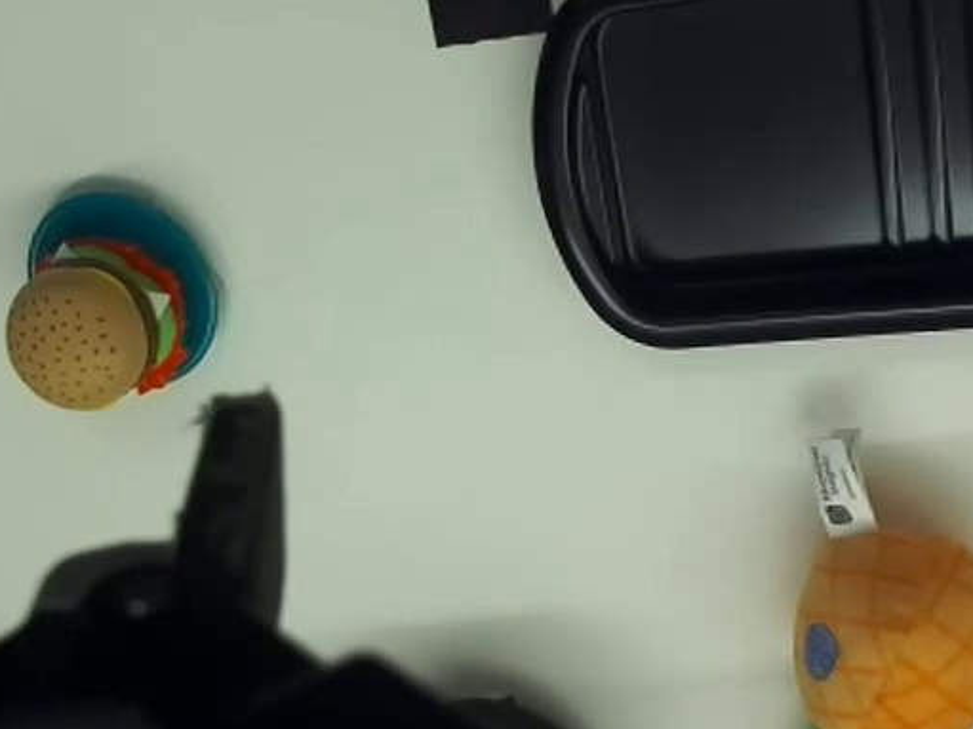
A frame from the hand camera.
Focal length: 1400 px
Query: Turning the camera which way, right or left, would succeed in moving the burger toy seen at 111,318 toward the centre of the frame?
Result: left
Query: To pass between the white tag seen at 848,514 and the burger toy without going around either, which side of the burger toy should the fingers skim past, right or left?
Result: right
